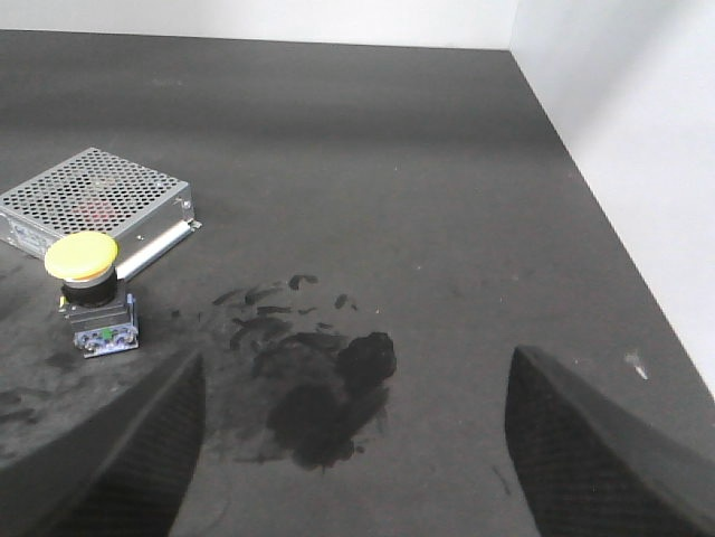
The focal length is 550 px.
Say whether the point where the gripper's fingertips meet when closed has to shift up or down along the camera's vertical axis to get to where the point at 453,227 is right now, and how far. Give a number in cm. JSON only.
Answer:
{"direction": "up", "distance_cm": 5.0}

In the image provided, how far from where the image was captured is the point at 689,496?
0.067 metres

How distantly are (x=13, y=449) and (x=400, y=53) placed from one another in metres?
0.670

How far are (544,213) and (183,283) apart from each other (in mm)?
316

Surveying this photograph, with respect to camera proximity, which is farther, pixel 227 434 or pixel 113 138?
pixel 113 138

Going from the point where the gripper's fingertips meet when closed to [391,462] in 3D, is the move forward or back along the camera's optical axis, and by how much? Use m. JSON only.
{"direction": "forward", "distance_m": 0.190}

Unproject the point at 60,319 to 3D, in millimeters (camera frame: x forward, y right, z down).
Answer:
(380, -203, 47)

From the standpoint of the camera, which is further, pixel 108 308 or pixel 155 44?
pixel 155 44

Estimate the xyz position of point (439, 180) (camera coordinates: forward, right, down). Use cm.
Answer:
(53.7, 7.9, -6.8)

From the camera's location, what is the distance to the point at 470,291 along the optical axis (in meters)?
0.418

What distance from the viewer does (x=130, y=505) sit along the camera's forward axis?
0.272 ft

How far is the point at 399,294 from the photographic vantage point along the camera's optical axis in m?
0.412

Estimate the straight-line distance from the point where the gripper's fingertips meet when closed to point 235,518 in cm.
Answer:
20.5

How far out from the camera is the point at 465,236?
0.470 meters

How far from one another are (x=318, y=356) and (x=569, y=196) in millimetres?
299

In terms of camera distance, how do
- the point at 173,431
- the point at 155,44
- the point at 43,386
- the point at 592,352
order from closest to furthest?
the point at 173,431 → the point at 43,386 → the point at 592,352 → the point at 155,44

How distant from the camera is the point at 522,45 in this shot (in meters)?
0.754

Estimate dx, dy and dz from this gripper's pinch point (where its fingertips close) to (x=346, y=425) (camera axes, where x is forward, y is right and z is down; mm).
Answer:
(206, -7, 73)

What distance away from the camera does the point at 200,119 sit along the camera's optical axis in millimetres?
614

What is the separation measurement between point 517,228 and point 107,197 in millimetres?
335

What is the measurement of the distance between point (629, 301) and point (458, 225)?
0.145 metres

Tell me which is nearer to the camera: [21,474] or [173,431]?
[21,474]

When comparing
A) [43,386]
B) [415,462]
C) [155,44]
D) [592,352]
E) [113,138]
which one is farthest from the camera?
[155,44]

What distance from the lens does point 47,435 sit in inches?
12.36

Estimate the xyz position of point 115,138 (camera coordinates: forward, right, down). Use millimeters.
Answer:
(571, -248, -115)

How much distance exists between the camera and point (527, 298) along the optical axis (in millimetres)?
415
